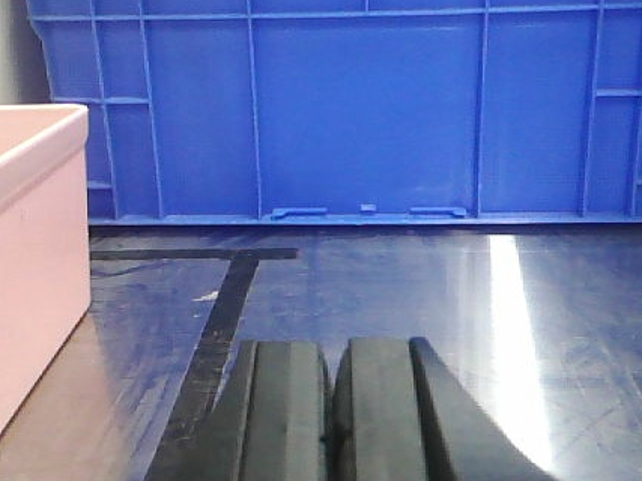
Depth estimate for point x=296, y=391, please. Answer in a sentence.

The camera is separated from point x=296, y=391 by 94 mm.

Is point x=593, y=453 farther from the camera than point x=81, y=251, or is it the other way around? Answer in a sentence.

In terms of distance to the camera, between point x=593, y=453 and point x=81, y=251 the larger belongs to point x=81, y=251.

distance camera point x=639, y=411
Answer in a sentence.

The estimated depth of point x=639, y=411 from the camera is 295 mm.

